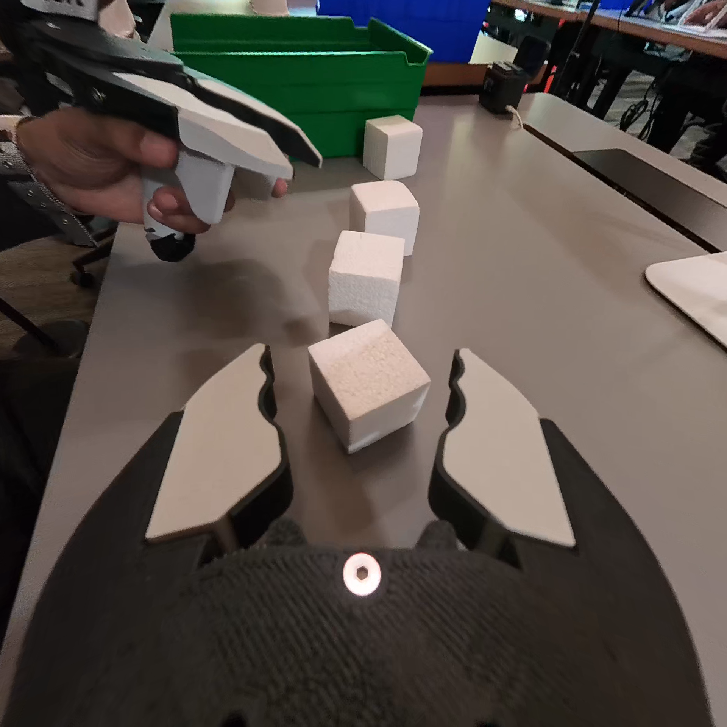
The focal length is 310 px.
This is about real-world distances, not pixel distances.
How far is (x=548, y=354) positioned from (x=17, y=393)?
45.9cm

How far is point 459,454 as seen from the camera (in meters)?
0.08

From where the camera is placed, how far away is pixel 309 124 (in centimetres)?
36.3

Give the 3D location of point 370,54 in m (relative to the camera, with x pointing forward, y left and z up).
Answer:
(0.323, -0.007, 0.328)

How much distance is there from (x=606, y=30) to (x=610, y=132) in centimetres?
169.0

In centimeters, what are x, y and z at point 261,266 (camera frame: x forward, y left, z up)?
(27.3, 9.1, 8.7)

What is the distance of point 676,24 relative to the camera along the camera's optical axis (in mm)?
1311

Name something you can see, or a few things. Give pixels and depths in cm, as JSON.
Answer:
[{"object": "grey table", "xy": [531, 274], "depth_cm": 28.6}, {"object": "green plastic bin", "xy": [298, 75], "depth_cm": 32.1}]

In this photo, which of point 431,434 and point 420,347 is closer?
point 431,434

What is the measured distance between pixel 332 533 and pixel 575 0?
285.8 cm

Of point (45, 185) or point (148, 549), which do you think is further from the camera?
point (45, 185)

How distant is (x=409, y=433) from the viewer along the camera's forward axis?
0.19 metres

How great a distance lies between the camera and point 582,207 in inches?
14.39

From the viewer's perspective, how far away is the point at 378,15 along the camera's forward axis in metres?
0.51

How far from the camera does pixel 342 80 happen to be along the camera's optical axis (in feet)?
1.10

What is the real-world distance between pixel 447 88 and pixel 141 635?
33.37 inches

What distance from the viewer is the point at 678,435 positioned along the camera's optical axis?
0.647 ft

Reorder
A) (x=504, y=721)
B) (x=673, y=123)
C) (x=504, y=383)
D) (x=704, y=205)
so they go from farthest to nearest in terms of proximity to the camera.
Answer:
(x=673, y=123), (x=704, y=205), (x=504, y=383), (x=504, y=721)
